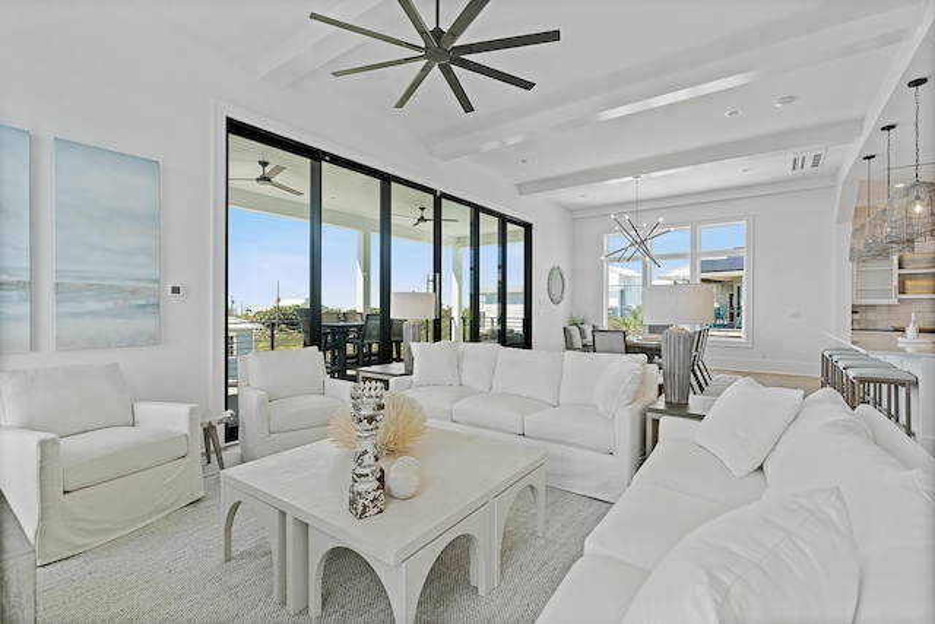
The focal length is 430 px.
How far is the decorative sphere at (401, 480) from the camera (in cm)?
170.0
